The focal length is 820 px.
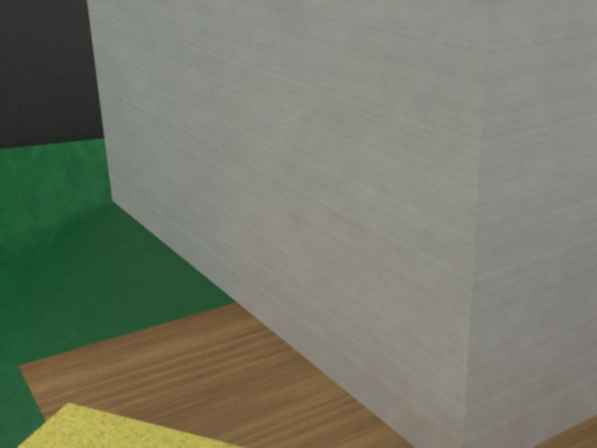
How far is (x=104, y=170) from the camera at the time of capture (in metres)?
0.72

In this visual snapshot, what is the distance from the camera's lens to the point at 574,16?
287mm

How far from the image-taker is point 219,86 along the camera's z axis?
443 millimetres

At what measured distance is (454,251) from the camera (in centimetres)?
30.8

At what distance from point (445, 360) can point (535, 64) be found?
0.12 meters

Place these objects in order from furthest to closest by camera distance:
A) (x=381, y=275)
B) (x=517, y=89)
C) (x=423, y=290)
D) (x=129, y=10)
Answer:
(x=129, y=10)
(x=381, y=275)
(x=423, y=290)
(x=517, y=89)

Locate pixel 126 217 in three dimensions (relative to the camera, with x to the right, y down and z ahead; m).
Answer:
(-0.129, -0.005, 0.619)

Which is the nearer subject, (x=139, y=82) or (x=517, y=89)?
(x=517, y=89)

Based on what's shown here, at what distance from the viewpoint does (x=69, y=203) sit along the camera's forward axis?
650mm

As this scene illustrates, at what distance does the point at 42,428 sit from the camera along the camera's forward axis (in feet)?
1.06

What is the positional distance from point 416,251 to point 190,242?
0.770 feet

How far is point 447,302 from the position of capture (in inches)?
12.54

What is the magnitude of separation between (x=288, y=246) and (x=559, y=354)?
142mm

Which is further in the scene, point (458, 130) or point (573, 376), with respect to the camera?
point (573, 376)

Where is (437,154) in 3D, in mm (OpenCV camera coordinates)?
(51, -26, 303)

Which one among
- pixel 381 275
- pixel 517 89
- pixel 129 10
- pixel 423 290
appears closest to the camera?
pixel 517 89

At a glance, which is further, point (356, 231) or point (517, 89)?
point (356, 231)

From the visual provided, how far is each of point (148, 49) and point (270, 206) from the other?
0.16 metres

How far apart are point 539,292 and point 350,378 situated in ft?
0.36

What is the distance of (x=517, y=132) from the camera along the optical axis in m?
0.29

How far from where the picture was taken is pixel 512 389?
0.34 metres

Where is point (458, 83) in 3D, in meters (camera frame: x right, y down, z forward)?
(0.055, -0.049, 0.285)

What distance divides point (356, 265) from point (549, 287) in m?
0.08
